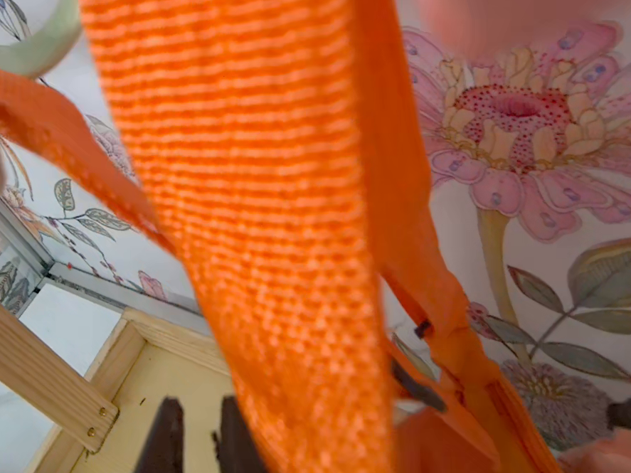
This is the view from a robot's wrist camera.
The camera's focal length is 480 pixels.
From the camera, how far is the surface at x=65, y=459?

50.3 cm

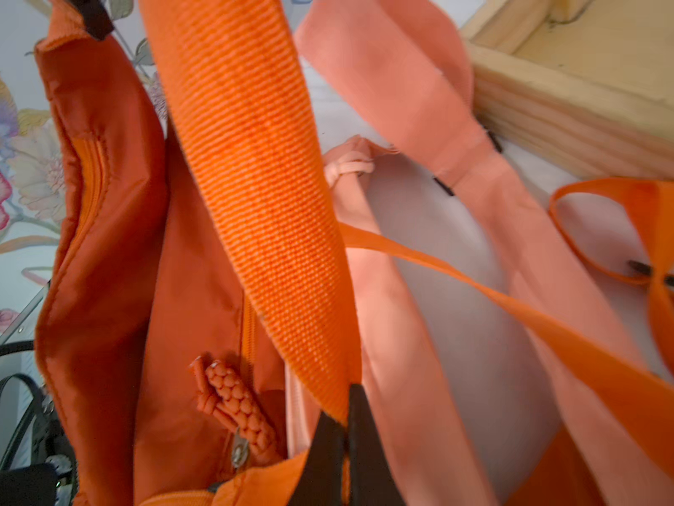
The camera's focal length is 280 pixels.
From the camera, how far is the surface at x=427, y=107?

13.9 cm

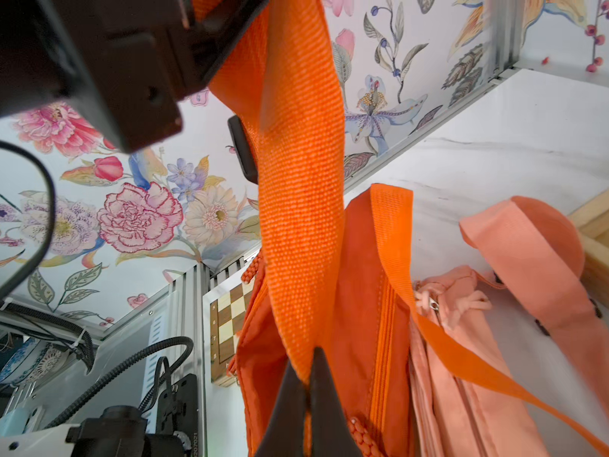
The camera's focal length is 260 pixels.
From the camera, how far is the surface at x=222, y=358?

36.8 cm

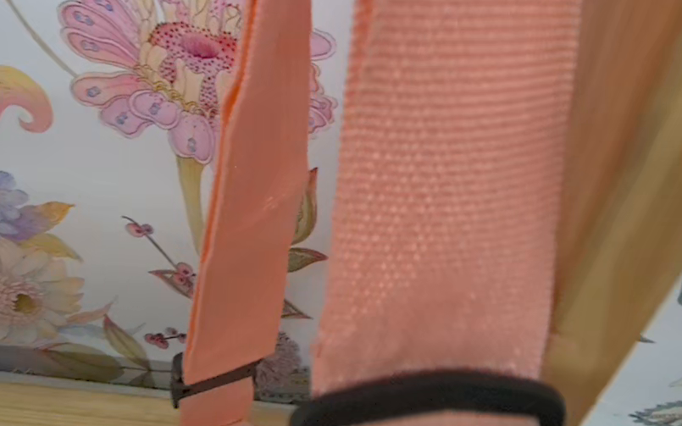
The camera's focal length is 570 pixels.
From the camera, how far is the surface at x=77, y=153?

35.9 cm

